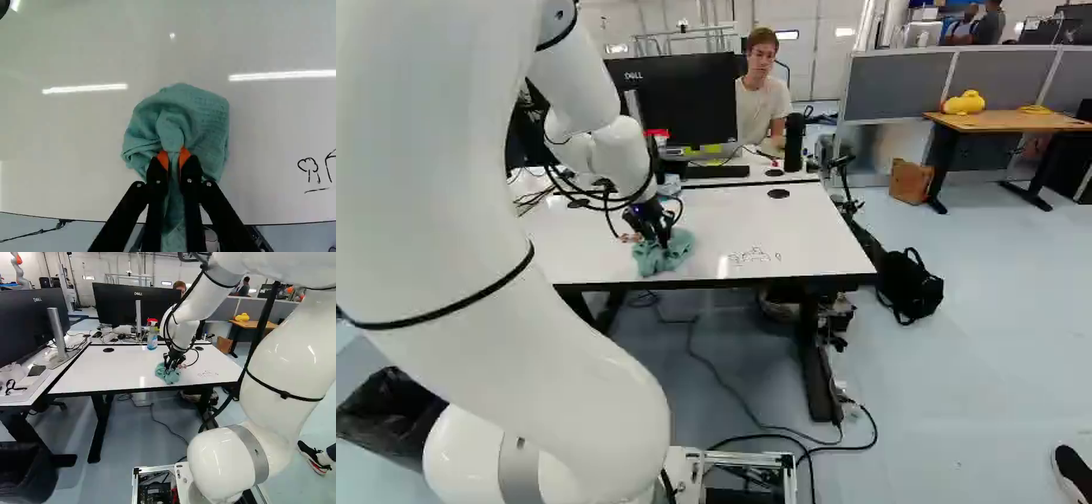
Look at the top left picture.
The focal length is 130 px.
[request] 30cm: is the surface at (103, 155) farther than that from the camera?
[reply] no
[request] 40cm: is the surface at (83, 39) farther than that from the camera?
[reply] no
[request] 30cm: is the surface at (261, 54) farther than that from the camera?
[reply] no
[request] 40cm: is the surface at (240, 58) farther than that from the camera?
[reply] no
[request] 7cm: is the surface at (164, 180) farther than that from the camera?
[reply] yes
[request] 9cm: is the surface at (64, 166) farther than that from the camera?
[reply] yes
